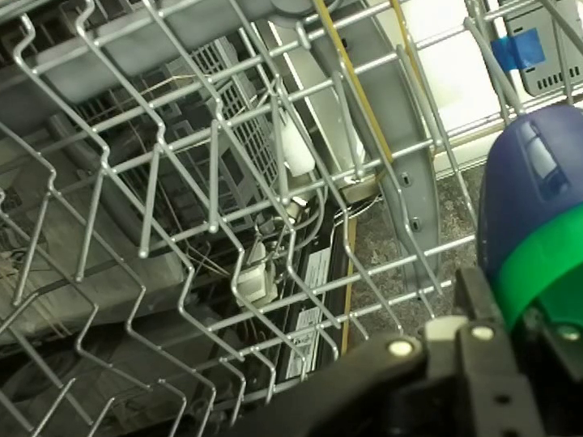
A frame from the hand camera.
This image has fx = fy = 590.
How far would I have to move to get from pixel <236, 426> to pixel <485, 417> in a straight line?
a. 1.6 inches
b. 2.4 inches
a
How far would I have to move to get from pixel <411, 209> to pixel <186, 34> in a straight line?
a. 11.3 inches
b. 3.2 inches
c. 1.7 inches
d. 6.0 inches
d
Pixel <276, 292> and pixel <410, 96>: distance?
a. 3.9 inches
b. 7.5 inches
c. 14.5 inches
c
